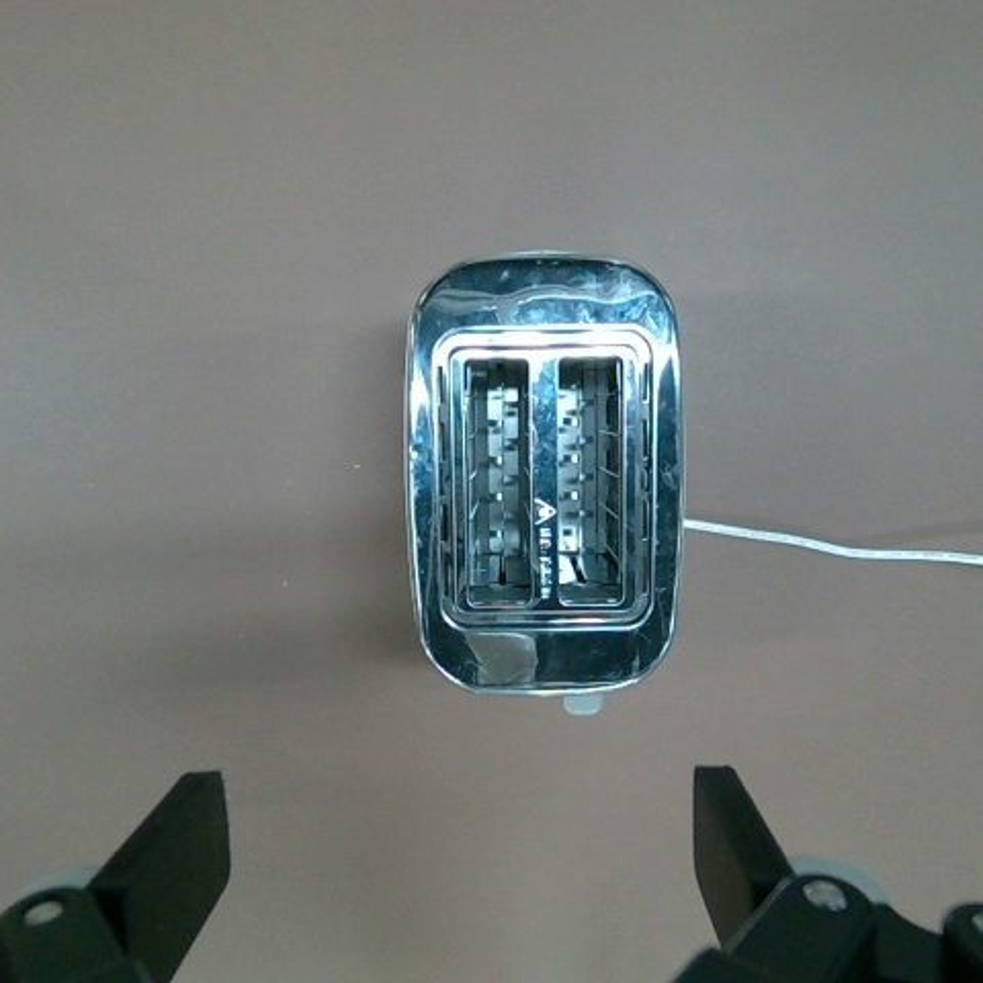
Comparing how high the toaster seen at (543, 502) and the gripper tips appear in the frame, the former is higher.
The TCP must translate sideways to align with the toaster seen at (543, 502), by 0.03 m right.
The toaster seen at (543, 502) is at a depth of 0.44 m.
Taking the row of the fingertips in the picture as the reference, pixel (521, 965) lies below it.
